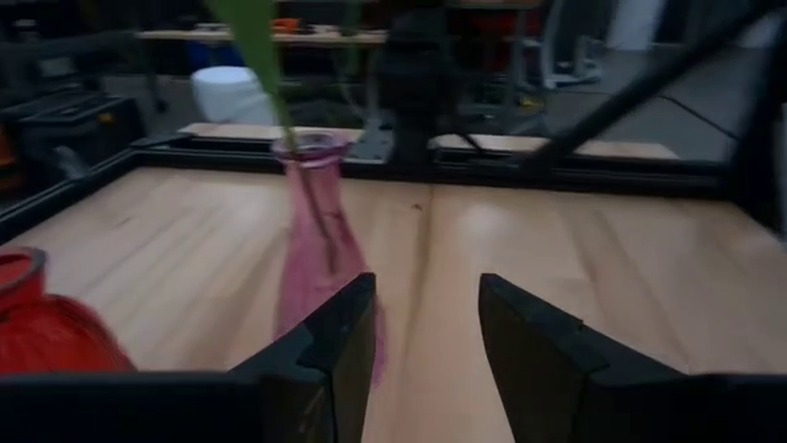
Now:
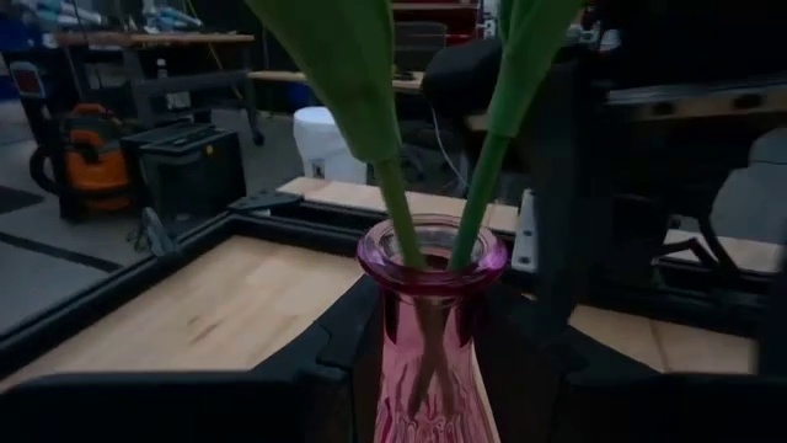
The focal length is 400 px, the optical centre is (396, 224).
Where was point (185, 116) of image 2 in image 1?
[68, 84]
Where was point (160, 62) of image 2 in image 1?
[23, 23]
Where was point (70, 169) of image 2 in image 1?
out of view
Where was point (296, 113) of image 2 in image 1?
[196, 75]
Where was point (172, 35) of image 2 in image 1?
out of view
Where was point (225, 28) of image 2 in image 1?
out of view
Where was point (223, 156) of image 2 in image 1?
[123, 124]
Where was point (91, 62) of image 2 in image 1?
out of view
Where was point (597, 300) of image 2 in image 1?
[399, 177]
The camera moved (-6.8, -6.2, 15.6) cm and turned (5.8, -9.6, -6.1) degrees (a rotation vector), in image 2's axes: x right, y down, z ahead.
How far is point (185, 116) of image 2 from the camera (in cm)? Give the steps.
Same point in image 1: (68, 84)
Lens distortion: small
With the camera's turn undone = (68, 84) rotated by (-5.8, 9.6, 6.1) degrees = (187, 114)
Disparity in x = 187 - 185 = 2 px, too small to triangulate
Depth ≈ 311.0 cm
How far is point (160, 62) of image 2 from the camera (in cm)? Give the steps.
Same point in image 1: (23, 23)
Lens distortion: small
With the camera's turn undone = (23, 23) rotated by (-5.8, 9.6, 6.1) degrees = (161, 63)
Disparity in x = 161 - 160 = 1 px, too small to triangulate
Depth ≈ 295.1 cm
